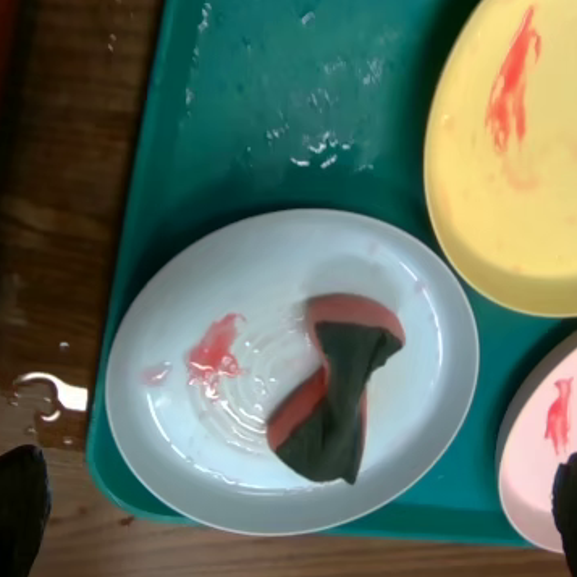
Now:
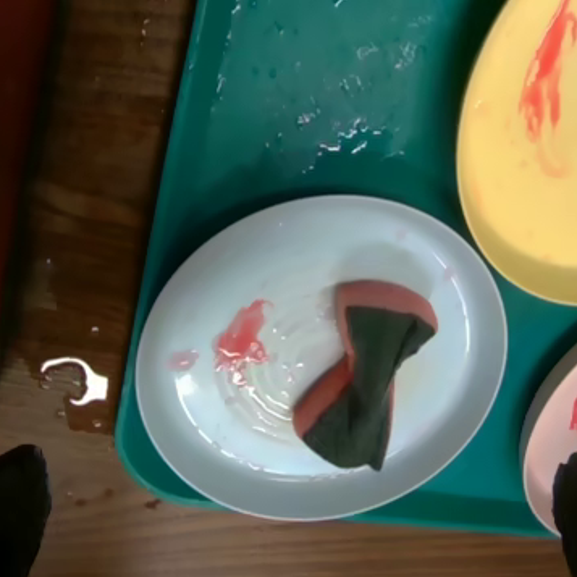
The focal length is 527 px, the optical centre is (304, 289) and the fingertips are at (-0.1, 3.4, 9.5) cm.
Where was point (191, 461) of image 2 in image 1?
[164, 477]
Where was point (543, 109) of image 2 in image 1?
[509, 123]
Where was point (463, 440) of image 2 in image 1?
[437, 452]
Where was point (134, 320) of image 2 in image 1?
[104, 335]
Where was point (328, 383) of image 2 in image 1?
[303, 397]
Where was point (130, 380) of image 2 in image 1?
[100, 395]
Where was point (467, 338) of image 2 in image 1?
[440, 350]
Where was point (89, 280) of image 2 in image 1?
[58, 295]
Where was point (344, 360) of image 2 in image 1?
[319, 373]
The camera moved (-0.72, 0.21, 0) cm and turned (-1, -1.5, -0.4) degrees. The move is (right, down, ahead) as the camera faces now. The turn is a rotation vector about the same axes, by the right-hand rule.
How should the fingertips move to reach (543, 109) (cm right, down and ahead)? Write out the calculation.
In image 1: (509, 123)
Lens distortion: small
Corrected for the turn = (509, 123) rotated by (1, 1.5, 0.4) degrees = (527, 113)
Disparity in x = 527 - 543 = -16 px
Pixels from centre = 527 - 304 = 223 px
Depth = (focal length · move right - pixels from centre · move ahead) / disparity = (527 · (-0.72) - 223 · 0) / (-16) = (-379.44 - 0) / (-16) = -379.44 / (-16) = 23.7 cm
Right of the camera ≈ 10.9 cm
Down from the camera ≈ -8.2 cm
Offset = (right, down, depth) - fingertips = (10.9, -8.2, 23.7) - (-0.1, 3.4, 9.5) = (11.0, -11.6, 14.2) cm
If I closed now, would that point be between the fingertips? no
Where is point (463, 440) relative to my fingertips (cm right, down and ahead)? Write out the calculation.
In image 1: (437, 452)
Lens distortion: small
Corrected for the turn = (437, 452) rotated by (1, 1.5, 0.4) degrees = (450, 444)
Disparity in x = 450 - 463 = -13 px
Pixels from centre = 450 - 304 = 146 px
Depth = (focal length · move right - pixels from centre · move ahead) / disparity = (527 · (-0.72) - 146 · 0) / (-13) = (-379.44 - 0) / (-13) = -379.44 / (-13) = 29.2 cm
Right of the camera = (x - centre x) · depth / focal length = (463 - 304) · 29.2 / 527 = 8.8 cm
Down from the camera = (y - centre y) · depth / focal length = (440 - 289) · 29.2 / 527 = 8.4 cm
Offset = (right, down, depth) - fingertips = (8.8, 8.4, 29.2) - (-0.1, 3.4, 9.5) = (8.9, 5.0, 19.7) cm
If I closed now, would that point be between the fingertips? no
